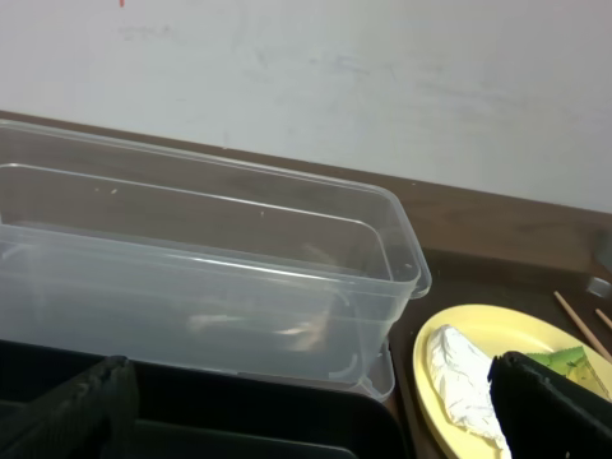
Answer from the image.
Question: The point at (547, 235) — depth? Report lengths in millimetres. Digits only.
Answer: 561

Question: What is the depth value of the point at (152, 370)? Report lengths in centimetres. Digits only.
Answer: 22.7

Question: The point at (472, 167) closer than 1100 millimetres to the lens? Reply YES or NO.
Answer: YES

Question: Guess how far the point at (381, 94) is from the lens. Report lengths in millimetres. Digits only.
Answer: 561

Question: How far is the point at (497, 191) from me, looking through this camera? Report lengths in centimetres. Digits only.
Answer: 64.6

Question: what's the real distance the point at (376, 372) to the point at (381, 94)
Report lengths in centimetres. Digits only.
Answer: 39.1

